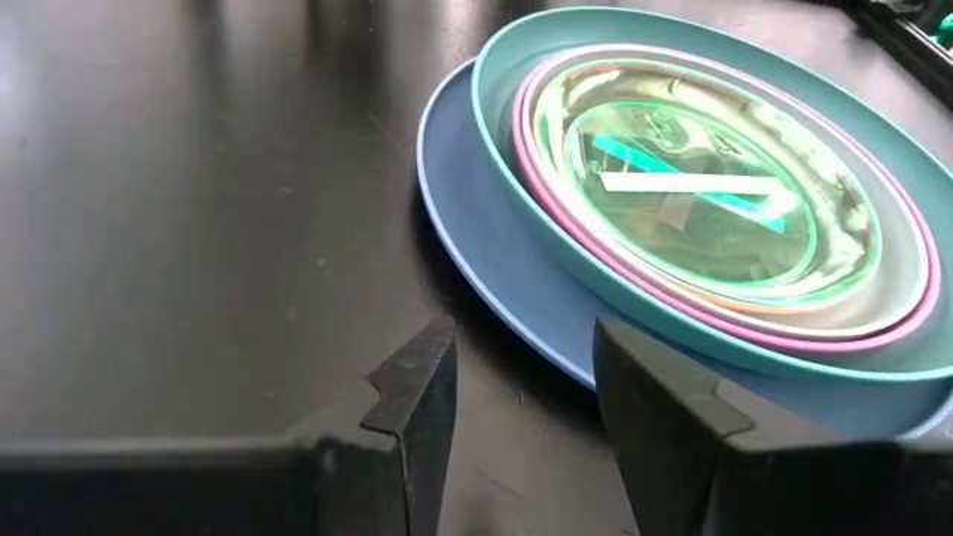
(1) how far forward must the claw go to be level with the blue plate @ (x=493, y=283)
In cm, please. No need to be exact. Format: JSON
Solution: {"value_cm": 8}
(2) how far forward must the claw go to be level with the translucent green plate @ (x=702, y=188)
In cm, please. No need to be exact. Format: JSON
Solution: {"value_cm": 14}
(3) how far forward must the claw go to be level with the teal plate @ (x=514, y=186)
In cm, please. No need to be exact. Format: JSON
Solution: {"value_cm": 10}
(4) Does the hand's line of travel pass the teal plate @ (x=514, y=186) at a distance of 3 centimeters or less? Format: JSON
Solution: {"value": true}
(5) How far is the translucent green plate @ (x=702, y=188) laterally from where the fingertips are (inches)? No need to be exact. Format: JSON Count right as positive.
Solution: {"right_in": 4}
